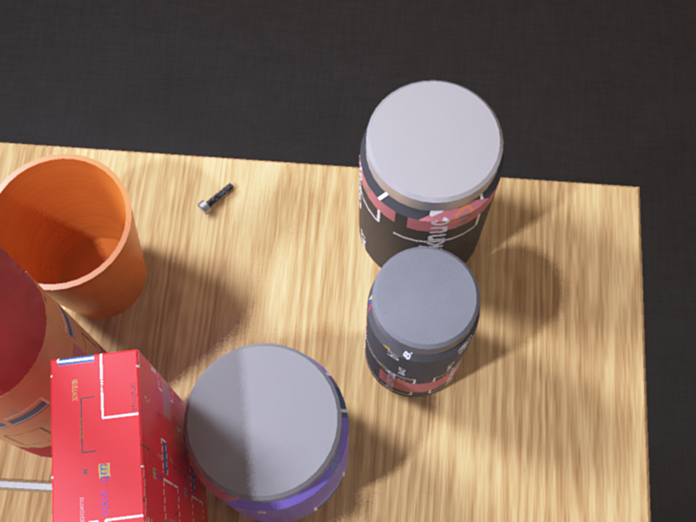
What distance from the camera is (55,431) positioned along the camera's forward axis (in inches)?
14.95

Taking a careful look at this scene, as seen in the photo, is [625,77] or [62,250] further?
[625,77]

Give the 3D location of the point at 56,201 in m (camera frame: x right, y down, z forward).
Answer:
(-0.175, -0.036, 0.547)

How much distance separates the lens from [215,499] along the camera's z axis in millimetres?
542

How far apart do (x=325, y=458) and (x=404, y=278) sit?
9.9 cm

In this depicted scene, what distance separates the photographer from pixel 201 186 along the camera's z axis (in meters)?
0.613

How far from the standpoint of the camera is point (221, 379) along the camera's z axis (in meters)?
0.460

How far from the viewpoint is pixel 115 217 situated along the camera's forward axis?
1.852 ft

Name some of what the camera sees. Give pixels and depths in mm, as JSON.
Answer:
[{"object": "cup", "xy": [74, 233], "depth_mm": 581}, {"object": "bolt", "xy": [214, 198], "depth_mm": 602}, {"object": "jar", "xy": [420, 320], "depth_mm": 460}]

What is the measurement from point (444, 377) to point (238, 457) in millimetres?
136

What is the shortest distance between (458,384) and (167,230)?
215mm

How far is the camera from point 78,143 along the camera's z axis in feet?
4.389

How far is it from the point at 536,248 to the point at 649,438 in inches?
27.18

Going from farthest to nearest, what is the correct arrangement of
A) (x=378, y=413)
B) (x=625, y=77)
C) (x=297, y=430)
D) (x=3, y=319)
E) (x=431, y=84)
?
(x=625, y=77)
(x=378, y=413)
(x=431, y=84)
(x=297, y=430)
(x=3, y=319)

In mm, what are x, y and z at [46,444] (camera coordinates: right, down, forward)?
(-168, 102, 509)

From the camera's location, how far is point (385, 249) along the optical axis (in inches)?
21.66

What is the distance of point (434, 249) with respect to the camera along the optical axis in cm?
47.4

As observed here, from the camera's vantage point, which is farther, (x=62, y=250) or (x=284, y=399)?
(x=62, y=250)
